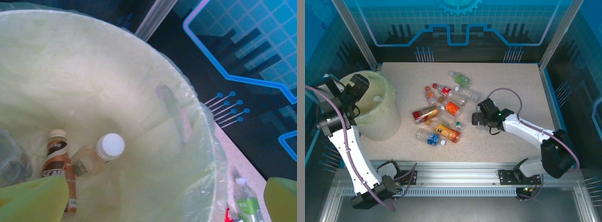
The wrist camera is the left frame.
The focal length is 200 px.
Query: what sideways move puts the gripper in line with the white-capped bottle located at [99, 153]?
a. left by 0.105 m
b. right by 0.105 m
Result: a.
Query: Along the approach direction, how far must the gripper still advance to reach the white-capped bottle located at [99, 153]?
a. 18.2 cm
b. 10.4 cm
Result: a.
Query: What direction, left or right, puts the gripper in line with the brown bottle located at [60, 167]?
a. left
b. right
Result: a.
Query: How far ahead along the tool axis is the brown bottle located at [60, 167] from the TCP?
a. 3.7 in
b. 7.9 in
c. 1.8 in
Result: b.
